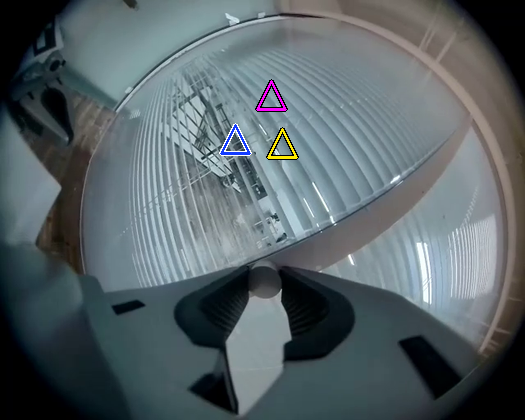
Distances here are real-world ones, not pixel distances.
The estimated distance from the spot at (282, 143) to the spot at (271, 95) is 12.3 cm.
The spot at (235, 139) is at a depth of 18.7 cm.
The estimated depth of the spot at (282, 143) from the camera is 16.7 cm.
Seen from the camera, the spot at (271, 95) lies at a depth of 18.6 cm.
